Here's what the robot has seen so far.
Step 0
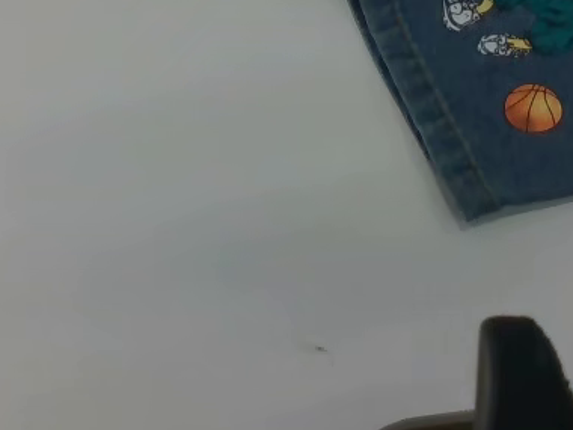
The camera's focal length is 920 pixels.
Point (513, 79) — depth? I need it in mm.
Its depth is about 376 mm.
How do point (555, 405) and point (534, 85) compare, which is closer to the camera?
Point (555, 405) is nearer the lens.
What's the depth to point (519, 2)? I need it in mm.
Point (519, 2) sits about 387 mm away.
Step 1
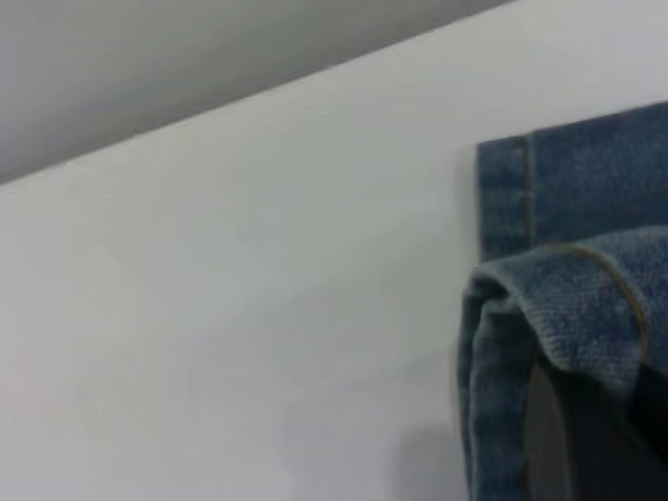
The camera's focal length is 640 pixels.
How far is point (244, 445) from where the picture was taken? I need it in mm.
305 mm from the camera.
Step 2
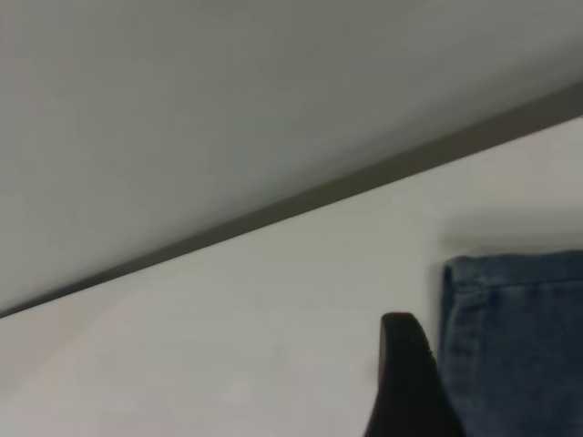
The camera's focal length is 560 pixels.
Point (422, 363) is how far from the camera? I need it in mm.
101 mm.
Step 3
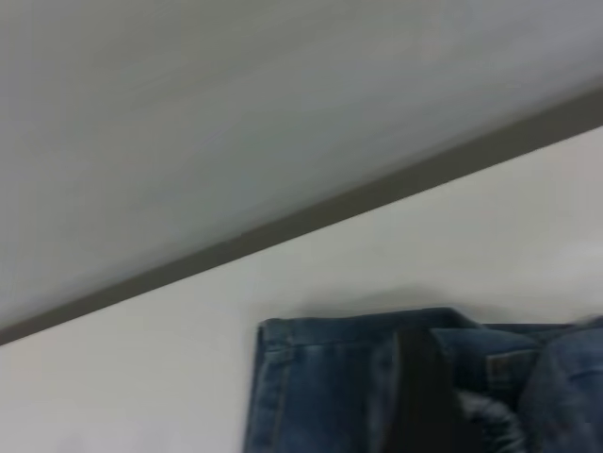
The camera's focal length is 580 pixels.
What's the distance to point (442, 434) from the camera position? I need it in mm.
84 mm from the camera.
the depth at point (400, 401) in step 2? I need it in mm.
Somewhere near 89 mm.
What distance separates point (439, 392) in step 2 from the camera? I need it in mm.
It's roughly 94 mm from the lens.
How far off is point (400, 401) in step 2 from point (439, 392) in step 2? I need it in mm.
Just about 8 mm.
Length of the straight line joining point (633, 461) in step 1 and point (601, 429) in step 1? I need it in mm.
~8 mm
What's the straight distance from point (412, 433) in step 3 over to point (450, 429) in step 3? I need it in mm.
My estimate is 6 mm.
